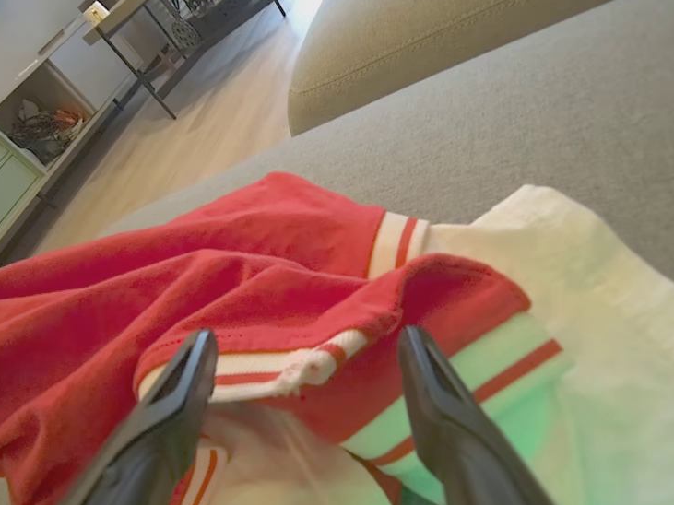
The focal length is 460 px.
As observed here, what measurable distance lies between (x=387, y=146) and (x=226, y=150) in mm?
1221

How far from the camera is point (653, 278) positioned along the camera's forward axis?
138 millimetres

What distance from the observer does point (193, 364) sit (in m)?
0.093

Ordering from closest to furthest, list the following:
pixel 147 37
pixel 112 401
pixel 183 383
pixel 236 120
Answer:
pixel 183 383
pixel 112 401
pixel 236 120
pixel 147 37

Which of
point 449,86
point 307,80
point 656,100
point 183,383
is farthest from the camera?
point 307,80

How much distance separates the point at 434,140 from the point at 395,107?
7.6cm

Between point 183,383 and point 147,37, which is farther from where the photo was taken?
point 147,37

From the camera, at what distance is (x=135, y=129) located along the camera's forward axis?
2.186 m

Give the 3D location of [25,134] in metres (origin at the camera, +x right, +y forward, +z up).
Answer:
(-1.463, 2.045, 0.561)

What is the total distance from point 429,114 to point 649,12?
0.374ft

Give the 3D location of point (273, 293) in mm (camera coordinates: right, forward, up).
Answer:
(-18, 127, -12)

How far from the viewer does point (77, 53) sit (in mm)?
2095

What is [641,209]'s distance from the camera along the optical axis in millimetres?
159

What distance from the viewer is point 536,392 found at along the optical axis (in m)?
0.122

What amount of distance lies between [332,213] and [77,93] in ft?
7.741

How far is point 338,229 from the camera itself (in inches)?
6.75

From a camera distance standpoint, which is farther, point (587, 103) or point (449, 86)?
point (449, 86)

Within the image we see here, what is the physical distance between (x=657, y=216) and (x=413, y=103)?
0.578 feet

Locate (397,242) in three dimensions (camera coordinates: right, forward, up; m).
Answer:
(0.021, 0.164, 0.003)

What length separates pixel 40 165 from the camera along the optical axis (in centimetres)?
190.0

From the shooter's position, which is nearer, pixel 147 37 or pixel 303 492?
pixel 303 492

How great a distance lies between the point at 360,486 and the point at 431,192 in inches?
5.44

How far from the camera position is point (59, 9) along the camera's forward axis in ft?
7.765
